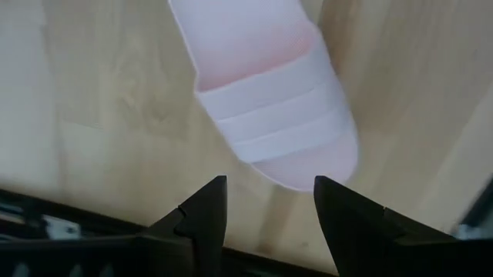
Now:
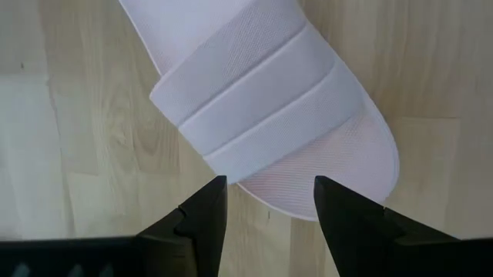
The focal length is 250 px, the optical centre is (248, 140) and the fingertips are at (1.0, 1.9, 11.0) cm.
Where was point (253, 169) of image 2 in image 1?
[265, 157]
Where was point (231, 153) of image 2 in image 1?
[253, 145]
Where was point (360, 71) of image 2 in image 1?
[349, 92]
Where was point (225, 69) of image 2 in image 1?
[265, 96]
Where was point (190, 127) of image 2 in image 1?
[226, 123]
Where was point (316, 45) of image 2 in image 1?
[332, 91]
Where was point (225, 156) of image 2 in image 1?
[248, 146]
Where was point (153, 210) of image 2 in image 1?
[155, 166]
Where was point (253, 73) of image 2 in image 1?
[284, 102]
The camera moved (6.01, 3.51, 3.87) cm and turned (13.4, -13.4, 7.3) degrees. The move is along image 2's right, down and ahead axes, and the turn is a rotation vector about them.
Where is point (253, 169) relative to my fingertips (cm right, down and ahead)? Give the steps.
In image 1: (265, 157)
Lens distortion: small
Corrected for the turn = (265, 157) rotated by (-13.4, 13.4, -7.3) degrees = (334, 214)
Parallax in x = 334 - 253 = 81 px
Pixels from centre = 334 - 248 = 86 px
Depth = (focal length * move right - pixels from centre * move ahead) / parallax = (250 * 6.01 - 86 * 3.87) / 81 = (1502.5 - 332.82) / 81 = 1169.68 / 81 = 14.4 cm
Right of the camera = (x - centre x) * depth / focal length = (253 - 248) * 14.4 / 250 = 0.3 cm
Down from the camera = (y - centre y) * depth / focal length = (169 - 140) * 14.4 / 250 = 1.7 cm
Offset = (right, down, depth) - fingertips = (0.3, 1.7, 14.4) - (1.0, 1.9, 11.0) = (-0.7, -0.2, 3.4) cm
Would the fingertips close on that exact spot? no
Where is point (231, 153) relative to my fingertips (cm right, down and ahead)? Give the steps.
In image 1: (253, 145)
Lens distortion: small
Corrected for the turn = (253, 145) rotated by (-13.4, 13.4, -7.3) degrees = (319, 202)
Parallax in x = 319 - 231 = 88 px
Pixels from centre = 319 - 248 = 71 px
Depth = (focal length * move right - pixels from centre * move ahead) / parallax = (250 * 6.01 - 71 * 3.87) / 88 = (1502.5 - 274.77) / 88 = 1227.73 / 88 = 14.0 cm
Right of the camera = (x - centre x) * depth / focal length = (231 - 248) * 14.0 / 250 = -1.0 cm
Down from the camera = (y - centre y) * depth / focal length = (153 - 140) * 14.0 / 250 = 0.7 cm
Offset = (right, down, depth) - fingertips = (-1.0, 0.7, 14.0) - (1.0, 1.9, 11.0) = (-2.0, -1.2, 3.0) cm
Would the fingertips close on that exact spot? no
